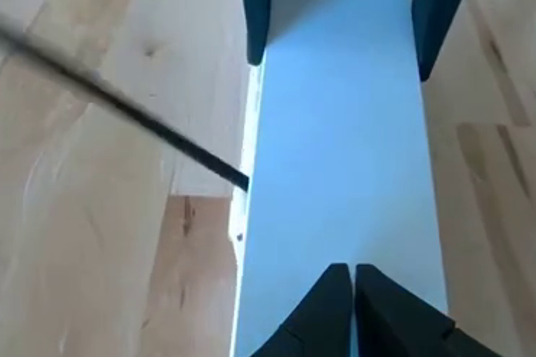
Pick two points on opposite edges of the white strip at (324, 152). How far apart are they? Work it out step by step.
Physical size ~ 4.7 cm
Opposite edges: (256, 152), (428, 152)
Apparent size = 428 - 256 = 172 px
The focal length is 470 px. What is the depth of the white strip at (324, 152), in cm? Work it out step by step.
Depth = focal length * physical size / apparent size = 470 * 4.7 / 172 = 12.8 cm
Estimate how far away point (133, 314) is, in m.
0.146
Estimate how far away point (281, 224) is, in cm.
11.4
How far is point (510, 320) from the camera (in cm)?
15.9
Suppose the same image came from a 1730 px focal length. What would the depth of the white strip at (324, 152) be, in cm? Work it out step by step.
Depth = focal length * physical size / apparent size = 1730 * 4.7 / 172 = 47.3 cm
